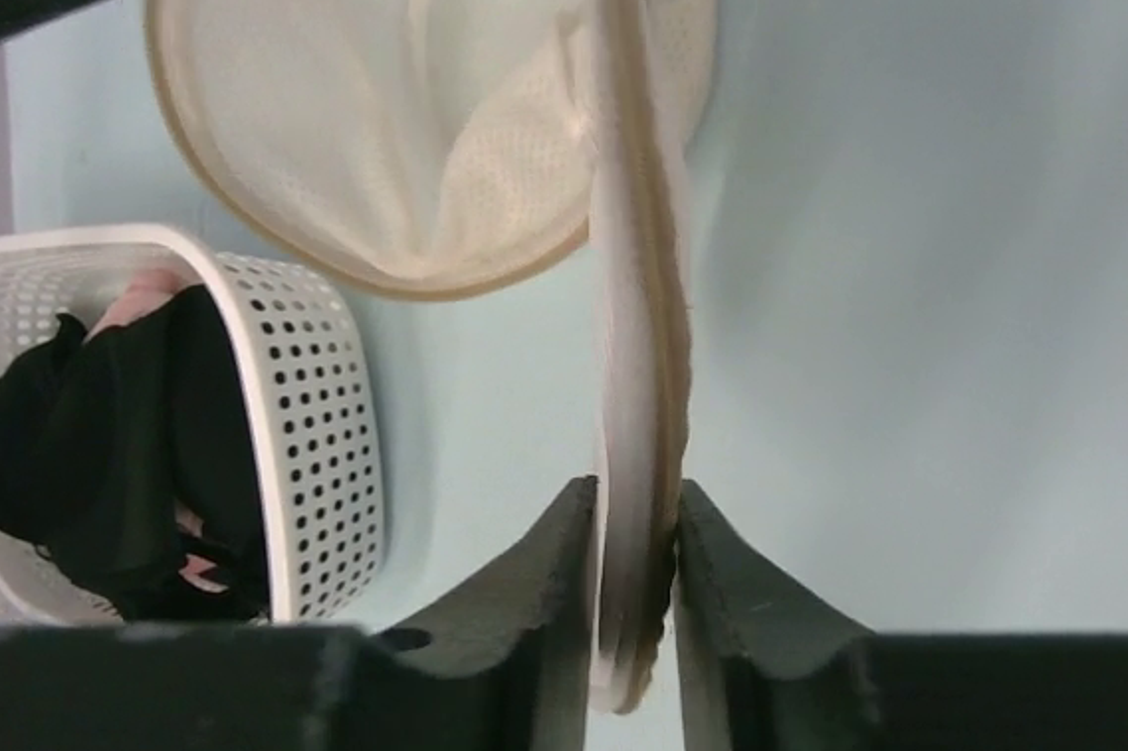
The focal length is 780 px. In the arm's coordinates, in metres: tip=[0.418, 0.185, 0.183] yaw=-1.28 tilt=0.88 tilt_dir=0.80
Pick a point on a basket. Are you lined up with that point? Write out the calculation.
Basket: at (324, 436)
Spot straight below the gripper: (851, 385)
Error right in the image ≈ -0.242 m
Error up in the image ≈ -0.034 m
Image right, in the arm's axes = (cos(yaw), sin(yaw)) = (cos(-1.28), sin(-1.28)) = (0.287, -0.958)
Image up, in the arm's axes = (-sin(yaw), cos(yaw)) = (0.958, 0.287)
Move = error right · image right + error up · image up = -0.242 · (0.287, -0.958) + (-0.034) · (0.958, 0.287) = (-0.102, 0.222) m
Target = tip + move = (0.418, 0.185) + (-0.102, 0.222) = (0.316, 0.407) m
Length of the move = √((-0.102)² + 0.222²) = 0.244 m
Lined up (within 0.02 m)? 0.244 ≥ 0.02, so no
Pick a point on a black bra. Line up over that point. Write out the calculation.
Black bra: at (96, 456)
Spot straight below the gripper: (851, 385)
Error right in the image ≈ -0.381 m
Error up in the image ≈ -0.052 m
Image right, in the arm's axes = (cos(yaw), sin(yaw)) = (cos(-1.28), sin(-1.28)) = (0.287, -0.958)
Image up, in the arm's axes = (-sin(yaw), cos(yaw)) = (0.958, 0.287)
Move = error right · image right + error up · image up = -0.381 · (0.287, -0.958) + (-0.052) · (0.958, 0.287) = (-0.159, 0.350) m
Target = tip + move = (0.418, 0.185) + (-0.159, 0.350) = (0.259, 0.535) m
Length of the move = √((-0.159)² + 0.350²) = 0.384 m
Lined up already (within 0.02 m)? 0.384 ≥ 0.02, so no
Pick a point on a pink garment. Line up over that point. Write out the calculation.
Pink garment: at (143, 296)
Spot straight below the gripper: (851, 385)
Error right in the image ≈ -0.384 m
Error up in the image ≈ 0.034 m
Image right, in the arm's axes = (cos(yaw), sin(yaw)) = (cos(-1.28), sin(-1.28)) = (0.287, -0.958)
Image up, in the arm's axes = (-sin(yaw), cos(yaw)) = (0.958, 0.287)
Move = error right · image right + error up · image up = -0.384 · (0.287, -0.958) + 0.034 · (0.958, 0.287) = (-0.078, 0.378) m
Target = tip + move = (0.418, 0.185) + (-0.078, 0.378) = (0.340, 0.563) m
Length of the move = √((-0.078)² + 0.378²) = 0.386 m
Lined up already (within 0.02 m)? 0.386 ≥ 0.02, so no
